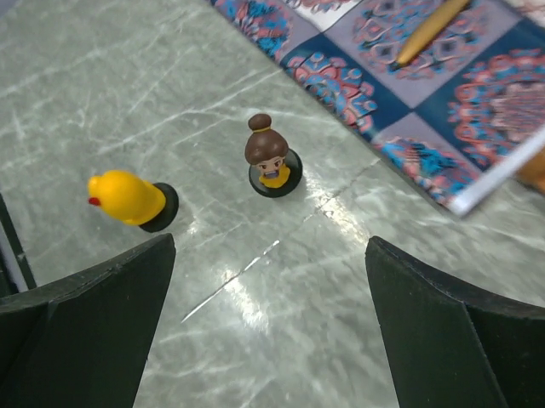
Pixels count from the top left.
How far am I from the brown toy near column 530, row 174, measured at the fingertips?
a) 10.7 centimeters b) 19.8 centimeters
b
